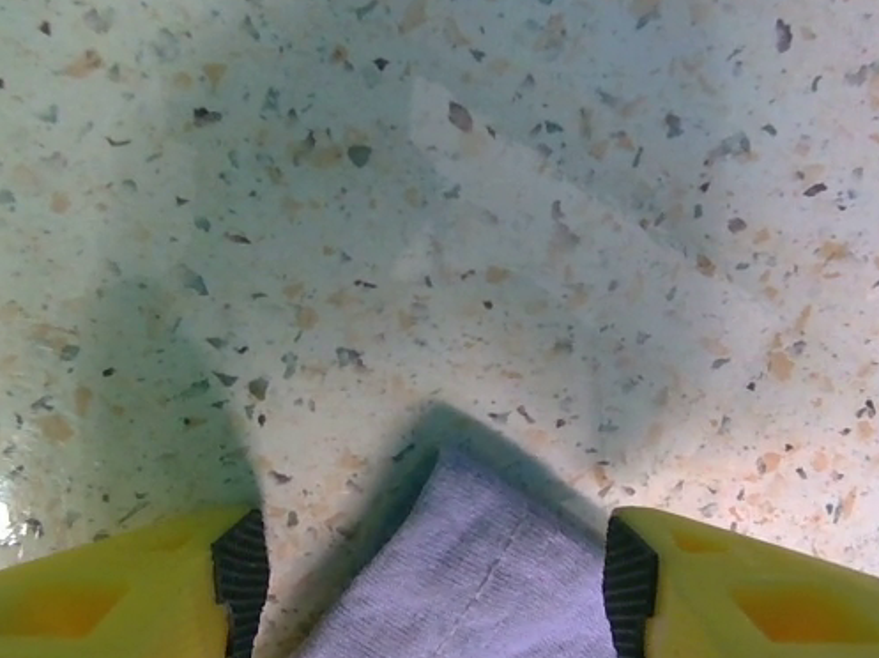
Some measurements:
Do you know how far the fingertips are from the wrinkled purple cloth at (478,614)? (Unit: cm) Roughly is fine. Number only.
=> 2
